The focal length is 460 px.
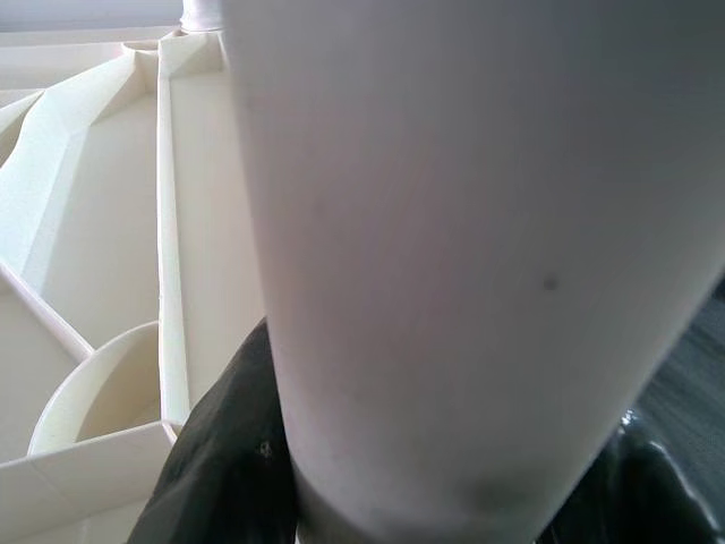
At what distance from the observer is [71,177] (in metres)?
0.29

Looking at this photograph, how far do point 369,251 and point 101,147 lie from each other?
34.2cm

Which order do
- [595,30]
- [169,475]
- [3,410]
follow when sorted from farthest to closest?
[3,410] > [169,475] > [595,30]

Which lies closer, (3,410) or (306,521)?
(306,521)

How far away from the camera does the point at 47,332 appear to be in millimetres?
181

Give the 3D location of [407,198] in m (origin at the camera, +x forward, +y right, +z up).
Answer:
(0.046, 0.005, 0.007)

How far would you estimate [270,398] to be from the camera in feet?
0.20

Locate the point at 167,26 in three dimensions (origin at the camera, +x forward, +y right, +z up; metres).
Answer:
(0.393, -0.168, 0.206)

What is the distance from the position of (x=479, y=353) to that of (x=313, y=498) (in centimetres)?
3.0

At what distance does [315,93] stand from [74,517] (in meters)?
0.13

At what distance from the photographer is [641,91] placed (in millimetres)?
40

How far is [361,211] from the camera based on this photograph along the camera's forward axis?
1.91 inches

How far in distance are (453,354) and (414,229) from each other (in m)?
0.01

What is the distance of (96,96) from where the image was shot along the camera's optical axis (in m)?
0.36

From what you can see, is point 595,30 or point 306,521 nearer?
point 595,30

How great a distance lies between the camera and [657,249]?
0.05m

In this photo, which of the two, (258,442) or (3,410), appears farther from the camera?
(3,410)

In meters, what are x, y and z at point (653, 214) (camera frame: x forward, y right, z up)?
(0.045, 0.029, 0.005)

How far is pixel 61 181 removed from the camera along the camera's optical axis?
0.29 m

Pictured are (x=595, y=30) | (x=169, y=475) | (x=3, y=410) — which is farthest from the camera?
(x=3, y=410)

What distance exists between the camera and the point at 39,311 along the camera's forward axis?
19.2 cm
